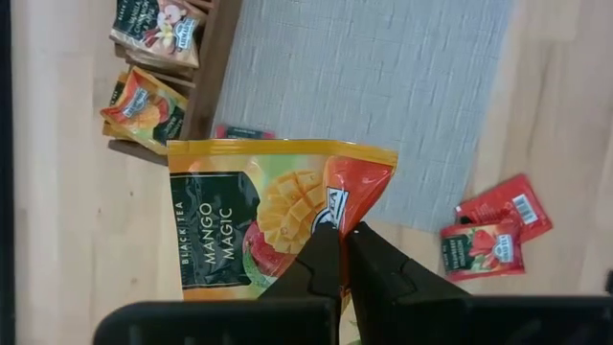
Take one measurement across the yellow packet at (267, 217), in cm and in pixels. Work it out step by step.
Actual size ≈ 6.6 cm
Endpoints: (176, 220), (363, 215)
Size in the image = sqrt((363 - 176)^2 + (220 - 215)^2) = 187 px
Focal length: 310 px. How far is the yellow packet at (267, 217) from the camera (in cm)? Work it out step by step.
Distance = focal length * actual size / size in the image = 310 * 6.6 / 187 = 10.9 cm
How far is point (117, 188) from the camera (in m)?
0.382
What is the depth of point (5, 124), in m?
0.388
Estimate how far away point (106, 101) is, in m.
0.372
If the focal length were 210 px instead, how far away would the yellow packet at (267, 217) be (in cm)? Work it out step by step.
Distance = focal length * actual size / size in the image = 210 * 6.6 / 187 = 7.4 cm
